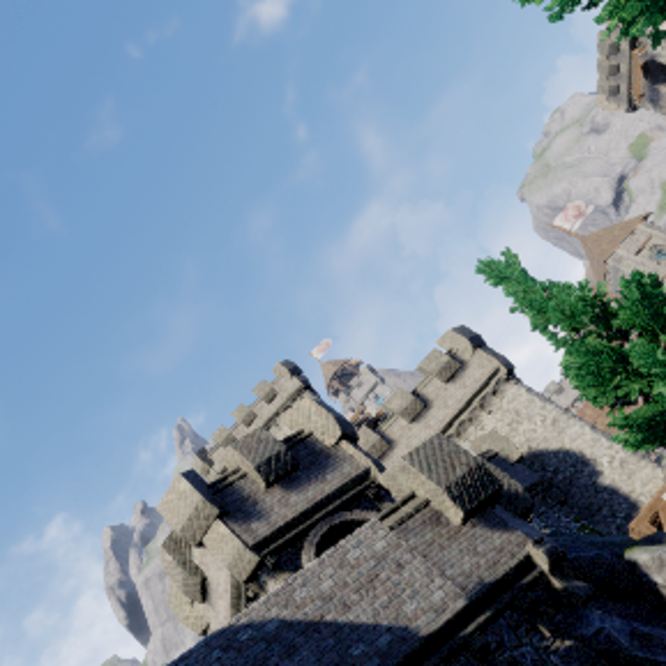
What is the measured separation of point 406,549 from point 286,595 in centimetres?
281

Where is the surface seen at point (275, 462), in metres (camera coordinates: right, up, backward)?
(-1.97, -3.99, -22.56)

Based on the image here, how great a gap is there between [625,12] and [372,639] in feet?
51.7

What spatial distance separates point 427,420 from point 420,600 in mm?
27763

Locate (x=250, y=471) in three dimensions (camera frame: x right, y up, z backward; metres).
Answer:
(-2.73, -4.27, -22.43)

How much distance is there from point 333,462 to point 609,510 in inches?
795

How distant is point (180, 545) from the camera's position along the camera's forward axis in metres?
22.9

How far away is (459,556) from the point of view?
16.2 m

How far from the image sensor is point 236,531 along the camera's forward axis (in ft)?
68.5

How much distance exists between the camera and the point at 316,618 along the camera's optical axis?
47.6 feet

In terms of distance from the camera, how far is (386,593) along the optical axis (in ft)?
49.7

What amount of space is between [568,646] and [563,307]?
21.4ft

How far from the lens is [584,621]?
50.8ft

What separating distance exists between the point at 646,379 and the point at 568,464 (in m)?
26.4

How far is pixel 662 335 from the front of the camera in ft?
48.3

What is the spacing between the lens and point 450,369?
143 ft

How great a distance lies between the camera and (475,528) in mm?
16816

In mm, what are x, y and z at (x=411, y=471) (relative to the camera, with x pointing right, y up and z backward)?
(1525, -3133, -17178)
